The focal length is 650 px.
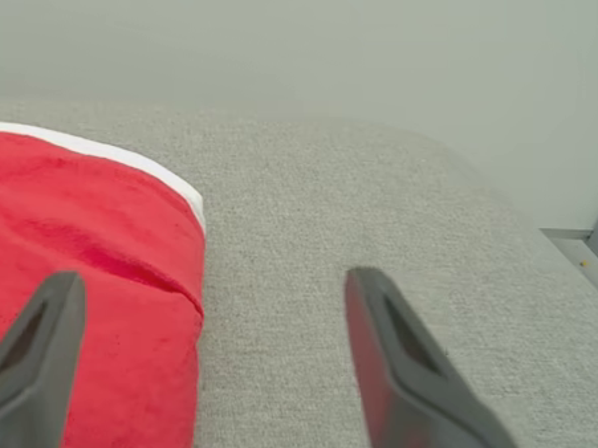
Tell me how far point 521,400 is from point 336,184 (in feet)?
0.550

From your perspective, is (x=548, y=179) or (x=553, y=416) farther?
(x=548, y=179)

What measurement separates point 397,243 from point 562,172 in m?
0.684

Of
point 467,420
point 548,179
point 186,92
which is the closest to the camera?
point 467,420

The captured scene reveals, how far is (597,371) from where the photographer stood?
1.054ft

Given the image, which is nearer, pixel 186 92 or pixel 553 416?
pixel 553 416

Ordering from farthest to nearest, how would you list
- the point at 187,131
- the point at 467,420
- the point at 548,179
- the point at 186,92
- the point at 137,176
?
1. the point at 548,179
2. the point at 186,92
3. the point at 187,131
4. the point at 137,176
5. the point at 467,420

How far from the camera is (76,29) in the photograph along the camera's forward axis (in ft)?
2.228

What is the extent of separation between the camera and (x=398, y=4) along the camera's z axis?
0.764 m

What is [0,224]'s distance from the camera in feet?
0.730

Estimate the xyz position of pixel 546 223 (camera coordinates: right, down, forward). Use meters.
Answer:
(0.357, -0.001, 1.024)

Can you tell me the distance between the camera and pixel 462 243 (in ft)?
1.262

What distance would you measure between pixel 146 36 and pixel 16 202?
0.514 meters

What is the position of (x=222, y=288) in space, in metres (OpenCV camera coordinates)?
(-0.035, 0.029, 0.296)

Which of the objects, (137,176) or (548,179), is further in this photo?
(548,179)

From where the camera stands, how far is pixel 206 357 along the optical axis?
260 millimetres

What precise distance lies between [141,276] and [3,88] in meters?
0.562

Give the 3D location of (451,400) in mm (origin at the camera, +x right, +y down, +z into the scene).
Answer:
(19, 22, 85)

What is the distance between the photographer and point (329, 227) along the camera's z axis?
0.363 meters

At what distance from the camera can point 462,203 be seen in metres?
0.425

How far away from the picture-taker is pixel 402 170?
444 mm

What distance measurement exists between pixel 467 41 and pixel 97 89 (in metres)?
0.438

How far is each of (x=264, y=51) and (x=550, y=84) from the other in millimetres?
375
